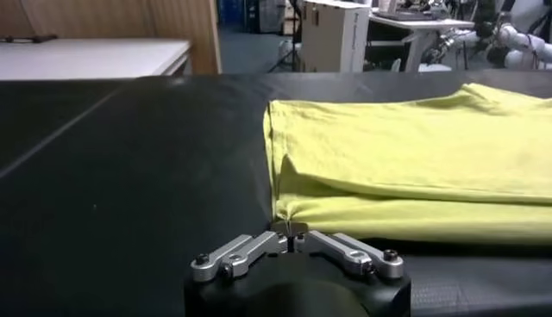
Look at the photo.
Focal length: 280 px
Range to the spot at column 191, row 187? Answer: 30.4 cm
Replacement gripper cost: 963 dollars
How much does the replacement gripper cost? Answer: 963 dollars
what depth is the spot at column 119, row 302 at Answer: 19.3 cm
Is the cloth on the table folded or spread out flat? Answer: The cloth is folded.
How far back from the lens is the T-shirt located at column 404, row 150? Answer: 36.0 cm
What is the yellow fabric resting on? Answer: The yellow fabric is resting on a black table surface.
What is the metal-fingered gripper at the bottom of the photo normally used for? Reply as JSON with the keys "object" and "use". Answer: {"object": "gripper", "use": "grasping and holding things"}
